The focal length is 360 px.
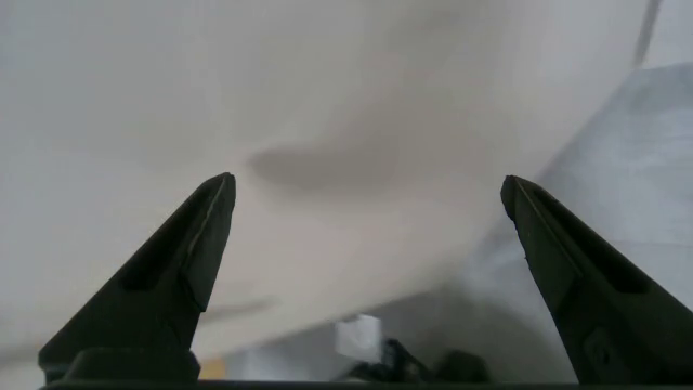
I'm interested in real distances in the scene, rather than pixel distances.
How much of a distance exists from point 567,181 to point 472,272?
0.219 metres

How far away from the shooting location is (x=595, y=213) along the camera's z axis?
21.08 inches

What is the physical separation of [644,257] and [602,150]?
6.49 inches

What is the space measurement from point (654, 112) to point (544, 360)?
407 mm

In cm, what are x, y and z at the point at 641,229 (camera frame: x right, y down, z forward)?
(42.3, 5.2, 50.3)

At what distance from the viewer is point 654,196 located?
19.63 inches

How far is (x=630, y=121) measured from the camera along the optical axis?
0.519 meters

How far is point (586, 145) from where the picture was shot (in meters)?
0.550

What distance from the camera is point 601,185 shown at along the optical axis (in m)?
0.534

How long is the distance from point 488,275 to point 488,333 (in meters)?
0.100

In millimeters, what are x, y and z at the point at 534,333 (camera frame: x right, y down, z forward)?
(306, 228, 572)

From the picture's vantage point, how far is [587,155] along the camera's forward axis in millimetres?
547

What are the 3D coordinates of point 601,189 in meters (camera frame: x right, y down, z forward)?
(0.387, -0.005, 0.533)

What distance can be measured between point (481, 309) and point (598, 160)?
307 mm

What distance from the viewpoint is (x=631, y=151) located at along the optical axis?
51.7 cm

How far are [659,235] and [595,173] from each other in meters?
0.116

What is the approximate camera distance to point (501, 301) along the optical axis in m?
0.605

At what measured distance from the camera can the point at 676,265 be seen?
482mm
